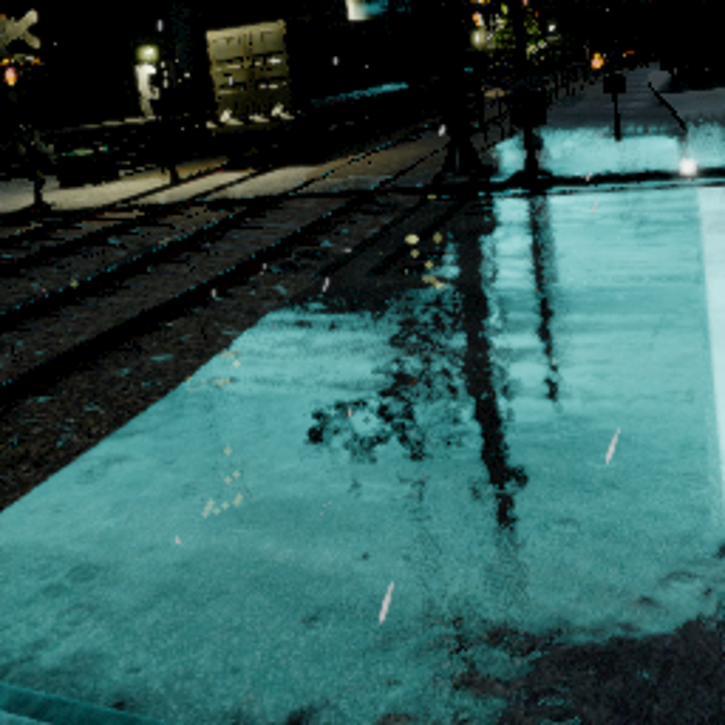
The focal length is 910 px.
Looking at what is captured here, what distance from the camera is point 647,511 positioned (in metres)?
6.00

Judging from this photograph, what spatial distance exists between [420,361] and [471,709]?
4.78 m

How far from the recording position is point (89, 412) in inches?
320

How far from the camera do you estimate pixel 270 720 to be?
14.5 feet

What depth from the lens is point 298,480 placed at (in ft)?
22.0

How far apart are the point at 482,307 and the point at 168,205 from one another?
10525mm

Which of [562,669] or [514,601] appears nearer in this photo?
[562,669]

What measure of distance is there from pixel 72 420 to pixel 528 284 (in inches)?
229

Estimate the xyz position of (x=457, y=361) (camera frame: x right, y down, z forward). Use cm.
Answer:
(83, -8, 887)

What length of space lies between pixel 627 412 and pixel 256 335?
14.1ft

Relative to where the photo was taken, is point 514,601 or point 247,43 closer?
point 514,601

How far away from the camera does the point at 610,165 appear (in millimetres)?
18401

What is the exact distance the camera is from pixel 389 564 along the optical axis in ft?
18.3

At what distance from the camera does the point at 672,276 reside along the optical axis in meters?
11.1

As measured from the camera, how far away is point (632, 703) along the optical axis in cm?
444

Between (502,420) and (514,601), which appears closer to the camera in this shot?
(514,601)

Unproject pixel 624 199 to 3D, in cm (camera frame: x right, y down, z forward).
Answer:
(439, -291, 1614)

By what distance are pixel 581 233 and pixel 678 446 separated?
749 cm

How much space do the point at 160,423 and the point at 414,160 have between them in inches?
626

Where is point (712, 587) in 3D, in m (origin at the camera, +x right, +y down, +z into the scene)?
(1.72, 1.07, 5.22)

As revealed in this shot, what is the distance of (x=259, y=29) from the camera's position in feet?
81.7

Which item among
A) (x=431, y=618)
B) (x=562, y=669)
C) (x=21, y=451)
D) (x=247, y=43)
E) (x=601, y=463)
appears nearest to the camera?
(x=562, y=669)

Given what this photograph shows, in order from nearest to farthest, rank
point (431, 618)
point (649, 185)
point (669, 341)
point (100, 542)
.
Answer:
point (431, 618) < point (100, 542) < point (669, 341) < point (649, 185)
